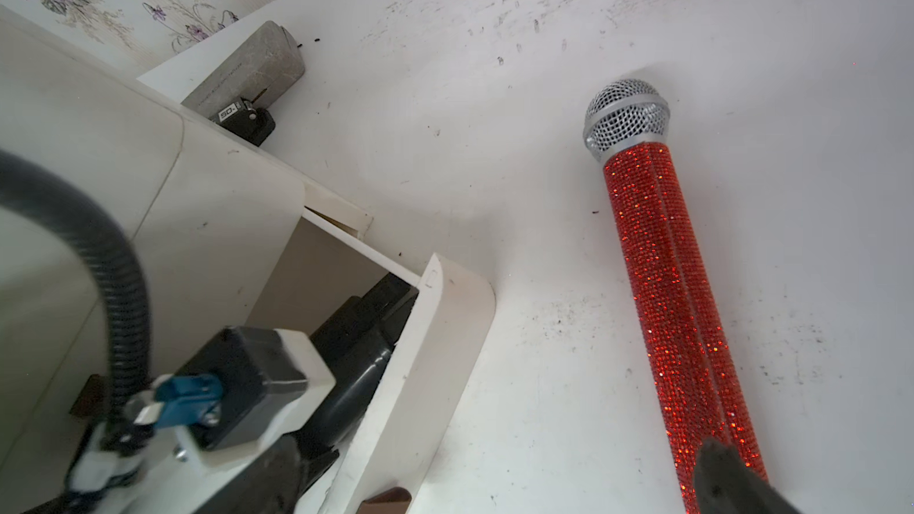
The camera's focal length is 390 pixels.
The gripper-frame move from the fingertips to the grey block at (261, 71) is 0.244 m to the left, 0.053 m up and 0.373 m forward.
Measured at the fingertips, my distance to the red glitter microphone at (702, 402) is 0.135 m.
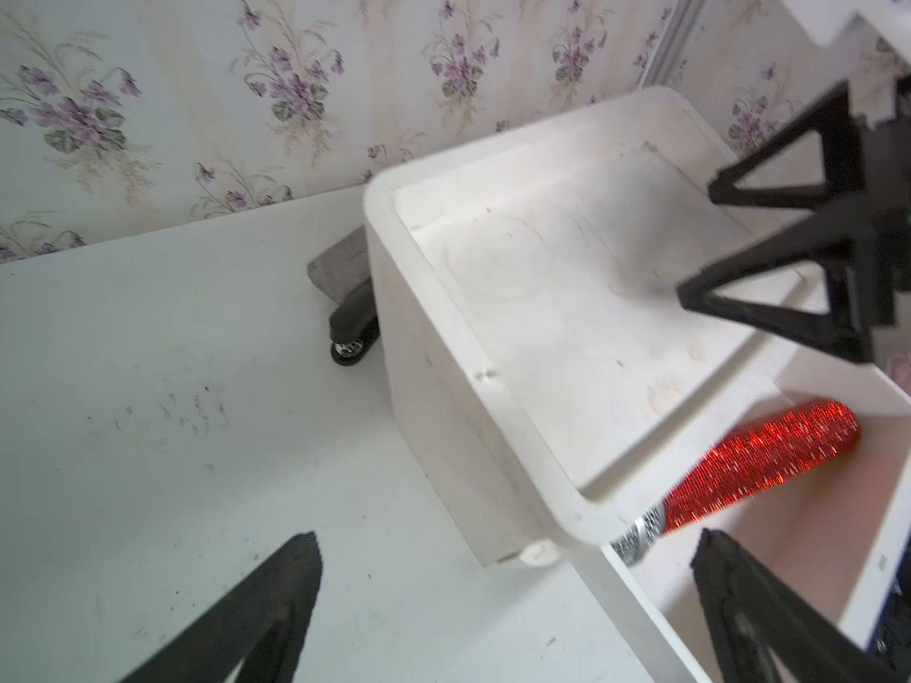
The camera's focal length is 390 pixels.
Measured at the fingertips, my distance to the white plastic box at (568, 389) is 0.112 m.
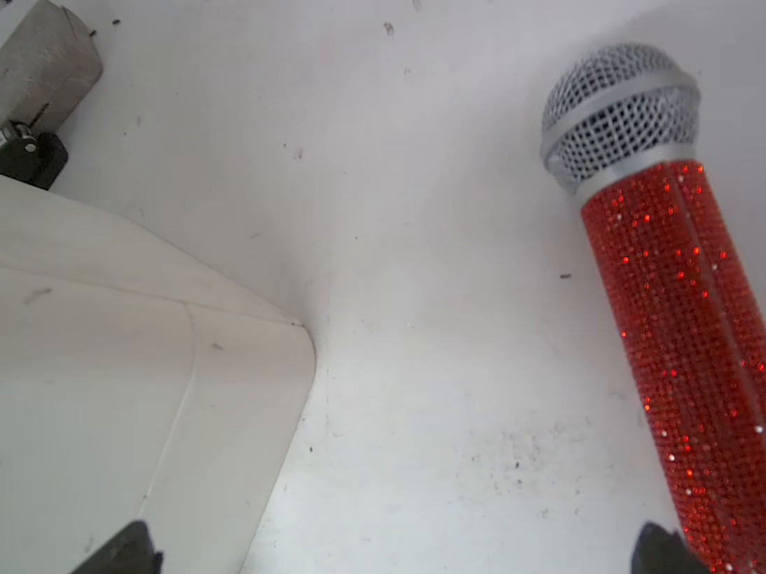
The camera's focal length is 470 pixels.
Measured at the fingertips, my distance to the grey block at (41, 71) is 0.385 m.
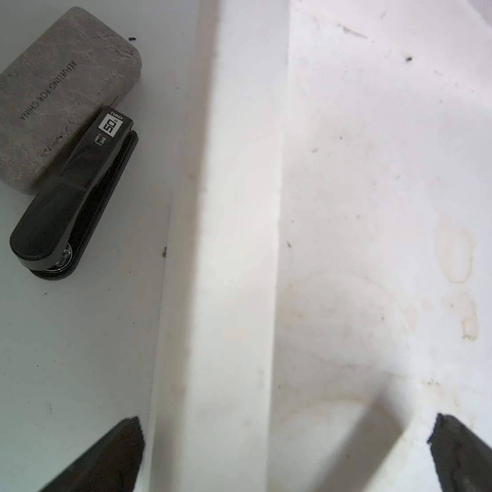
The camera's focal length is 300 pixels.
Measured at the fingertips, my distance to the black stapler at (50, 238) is 0.228 m.
